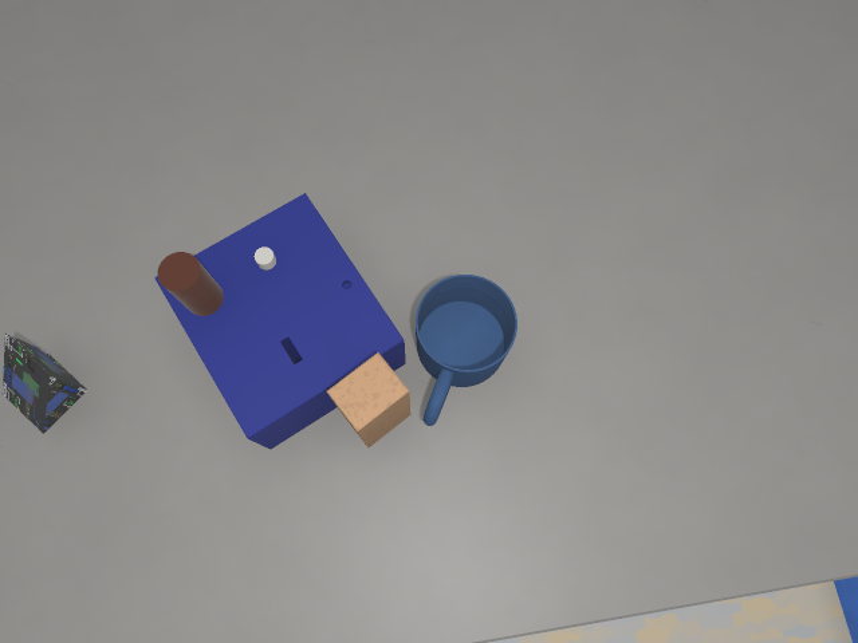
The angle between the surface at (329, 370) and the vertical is 90°.
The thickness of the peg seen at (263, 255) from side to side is 13 mm.
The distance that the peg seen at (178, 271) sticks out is 50 mm.
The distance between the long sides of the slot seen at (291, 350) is 7 mm.
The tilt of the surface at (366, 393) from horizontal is 0°.
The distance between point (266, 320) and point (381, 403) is 105 mm.
